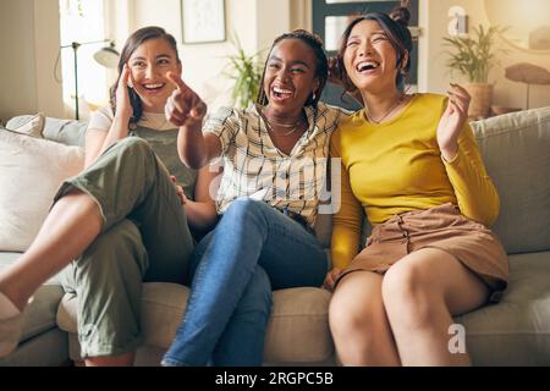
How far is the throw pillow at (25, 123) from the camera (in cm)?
193.8
